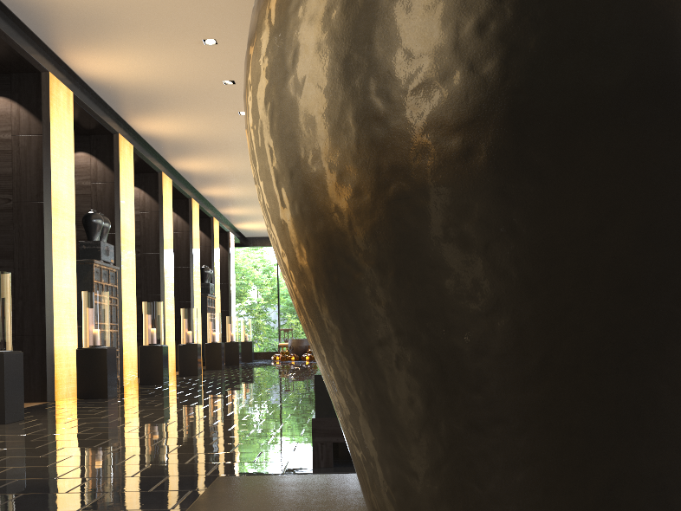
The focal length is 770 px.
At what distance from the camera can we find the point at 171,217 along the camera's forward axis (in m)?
16.4

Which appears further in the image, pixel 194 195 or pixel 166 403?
pixel 194 195

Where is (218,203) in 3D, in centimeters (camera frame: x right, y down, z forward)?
(-325, -138, 2075)

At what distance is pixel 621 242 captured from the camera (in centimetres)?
21

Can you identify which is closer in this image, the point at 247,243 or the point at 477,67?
the point at 477,67

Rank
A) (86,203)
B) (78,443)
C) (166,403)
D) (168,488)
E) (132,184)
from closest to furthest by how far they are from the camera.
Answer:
(168,488) < (78,443) < (166,403) < (86,203) < (132,184)

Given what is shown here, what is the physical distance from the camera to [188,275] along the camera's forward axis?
726 inches

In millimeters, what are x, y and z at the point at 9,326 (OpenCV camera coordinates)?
(-3078, 667, 7133)

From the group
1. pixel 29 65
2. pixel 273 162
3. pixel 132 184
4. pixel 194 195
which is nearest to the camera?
pixel 273 162

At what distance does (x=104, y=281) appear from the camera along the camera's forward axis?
11.6 metres

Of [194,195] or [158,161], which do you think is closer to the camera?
[158,161]

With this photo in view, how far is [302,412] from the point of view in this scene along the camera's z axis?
731 cm

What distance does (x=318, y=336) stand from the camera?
0.30 meters

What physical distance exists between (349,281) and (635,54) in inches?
4.5

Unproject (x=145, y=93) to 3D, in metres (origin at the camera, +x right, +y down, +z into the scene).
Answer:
(-2.87, -2.37, 11.65)

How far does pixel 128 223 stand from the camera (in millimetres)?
13231

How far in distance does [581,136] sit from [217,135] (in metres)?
14.1

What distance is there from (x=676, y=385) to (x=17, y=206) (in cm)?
1037

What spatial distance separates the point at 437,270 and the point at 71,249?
1083 cm

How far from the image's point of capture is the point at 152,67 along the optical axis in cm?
1055

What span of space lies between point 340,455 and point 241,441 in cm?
103

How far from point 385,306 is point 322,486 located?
827 mm

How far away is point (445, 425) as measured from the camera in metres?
0.25
